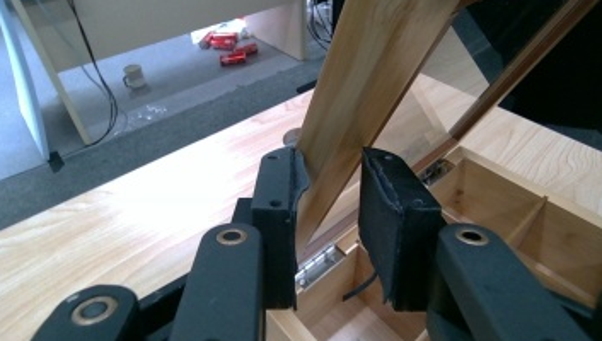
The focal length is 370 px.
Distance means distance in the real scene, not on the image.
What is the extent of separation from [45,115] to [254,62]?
1.07 m

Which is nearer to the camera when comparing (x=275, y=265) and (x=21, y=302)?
(x=275, y=265)

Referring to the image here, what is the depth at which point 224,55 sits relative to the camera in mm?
2050

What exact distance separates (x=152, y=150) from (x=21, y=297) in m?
1.25

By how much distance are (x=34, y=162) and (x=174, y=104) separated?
61.6 centimetres

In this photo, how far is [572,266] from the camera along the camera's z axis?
0.969ft

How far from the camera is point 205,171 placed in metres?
0.43

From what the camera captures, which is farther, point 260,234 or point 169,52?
point 169,52

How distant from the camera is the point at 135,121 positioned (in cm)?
165.2

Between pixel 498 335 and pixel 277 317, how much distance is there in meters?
0.19

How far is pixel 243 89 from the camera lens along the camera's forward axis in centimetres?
184.3

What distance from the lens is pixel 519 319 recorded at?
52 millimetres

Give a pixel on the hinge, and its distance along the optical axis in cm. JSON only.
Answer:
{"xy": [316, 261], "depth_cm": 25.5}

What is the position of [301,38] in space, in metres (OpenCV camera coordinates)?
(-0.001, -0.722, 1.995)

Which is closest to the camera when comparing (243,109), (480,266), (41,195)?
(480,266)

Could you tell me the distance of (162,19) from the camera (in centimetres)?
149.1

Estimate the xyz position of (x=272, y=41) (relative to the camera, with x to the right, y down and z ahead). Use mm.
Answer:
(-177, -783, 2221)

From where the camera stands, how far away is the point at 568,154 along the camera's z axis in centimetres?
43.5
